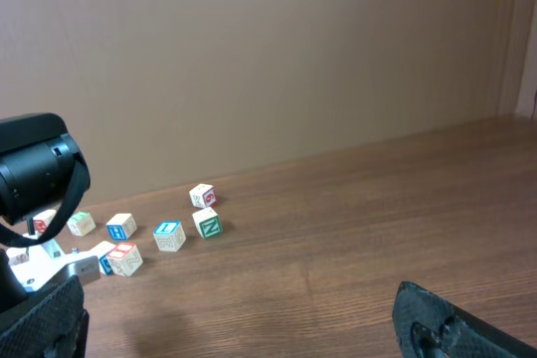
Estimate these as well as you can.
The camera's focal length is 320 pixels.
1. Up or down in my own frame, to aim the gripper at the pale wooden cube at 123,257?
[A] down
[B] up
A
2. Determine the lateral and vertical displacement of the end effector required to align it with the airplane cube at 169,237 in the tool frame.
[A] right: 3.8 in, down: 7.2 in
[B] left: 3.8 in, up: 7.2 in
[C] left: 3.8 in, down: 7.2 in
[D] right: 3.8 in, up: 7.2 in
C
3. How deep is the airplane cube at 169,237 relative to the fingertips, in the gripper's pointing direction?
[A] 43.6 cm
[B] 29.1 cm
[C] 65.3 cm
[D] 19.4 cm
B
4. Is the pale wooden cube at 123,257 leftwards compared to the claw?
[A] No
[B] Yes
B
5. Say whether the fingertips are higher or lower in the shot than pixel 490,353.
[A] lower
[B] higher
B
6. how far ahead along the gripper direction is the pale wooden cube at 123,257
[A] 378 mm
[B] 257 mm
B
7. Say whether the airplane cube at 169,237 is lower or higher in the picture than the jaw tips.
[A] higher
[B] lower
A
